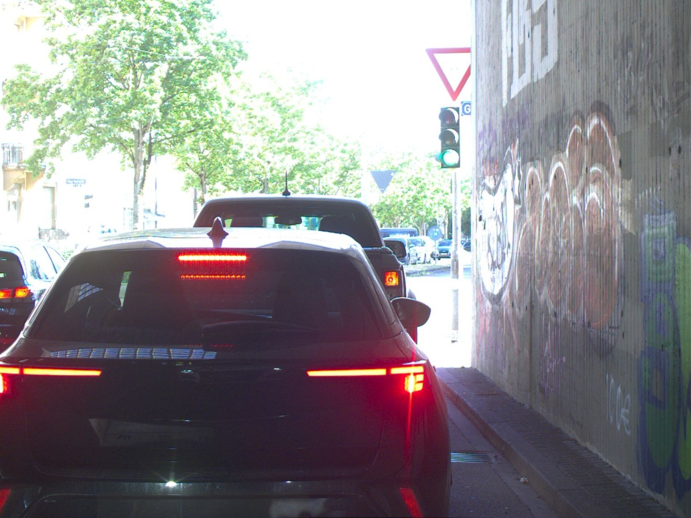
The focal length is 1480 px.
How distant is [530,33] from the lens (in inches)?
495

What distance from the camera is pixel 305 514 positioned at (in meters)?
4.96

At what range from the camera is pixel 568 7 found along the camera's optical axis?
424 inches

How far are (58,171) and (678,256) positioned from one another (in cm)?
5844

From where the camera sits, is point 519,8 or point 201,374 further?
point 519,8

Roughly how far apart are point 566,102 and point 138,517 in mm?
6652

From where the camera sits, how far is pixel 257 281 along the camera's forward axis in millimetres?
5381

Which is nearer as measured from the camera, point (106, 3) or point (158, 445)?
point (158, 445)

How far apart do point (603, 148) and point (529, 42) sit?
3.37 m

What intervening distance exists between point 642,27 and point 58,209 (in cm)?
6016

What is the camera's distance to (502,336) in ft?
47.1

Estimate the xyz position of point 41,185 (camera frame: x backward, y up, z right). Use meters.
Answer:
(-64.15, 3.17, -13.18)

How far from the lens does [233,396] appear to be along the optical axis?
16.3ft

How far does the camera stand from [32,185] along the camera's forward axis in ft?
209

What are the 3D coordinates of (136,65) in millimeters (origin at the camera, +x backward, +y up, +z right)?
(-56640, 7372, -8019)

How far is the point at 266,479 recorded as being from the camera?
501 cm

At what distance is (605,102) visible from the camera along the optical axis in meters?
9.44

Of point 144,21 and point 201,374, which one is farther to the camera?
point 144,21

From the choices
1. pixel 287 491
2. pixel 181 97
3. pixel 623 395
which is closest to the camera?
pixel 287 491

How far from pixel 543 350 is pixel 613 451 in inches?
109

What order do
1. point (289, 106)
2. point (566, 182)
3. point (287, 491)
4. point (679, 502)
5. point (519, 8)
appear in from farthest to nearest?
1. point (289, 106)
2. point (519, 8)
3. point (566, 182)
4. point (679, 502)
5. point (287, 491)

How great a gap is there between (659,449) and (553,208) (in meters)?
3.79

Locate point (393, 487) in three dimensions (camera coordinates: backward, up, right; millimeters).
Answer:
(-5091, -779, 164)
